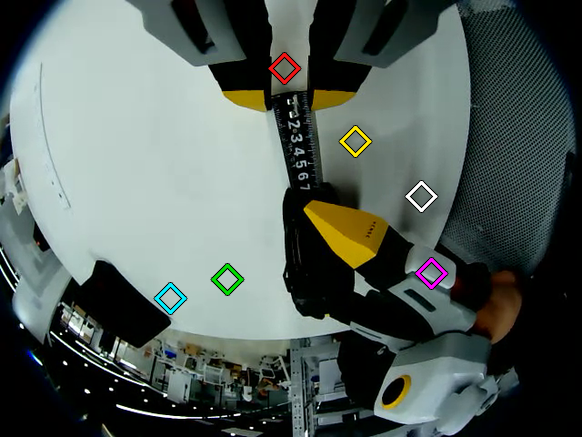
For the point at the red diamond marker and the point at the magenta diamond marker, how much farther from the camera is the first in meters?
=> 0.034 meters farther.
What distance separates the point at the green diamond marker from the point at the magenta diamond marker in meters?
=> I'd say 0.243 meters.
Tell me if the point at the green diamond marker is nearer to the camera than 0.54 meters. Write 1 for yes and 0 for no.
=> 1
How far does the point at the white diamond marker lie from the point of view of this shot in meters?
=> Roughly 0.179 meters.
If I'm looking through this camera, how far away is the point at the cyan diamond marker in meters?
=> Approximately 0.294 meters.
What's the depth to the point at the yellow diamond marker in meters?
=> That's 0.146 meters.
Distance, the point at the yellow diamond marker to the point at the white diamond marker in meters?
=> My estimate is 0.108 meters.
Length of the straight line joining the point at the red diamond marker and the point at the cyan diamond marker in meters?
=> Looks like 0.404 meters.
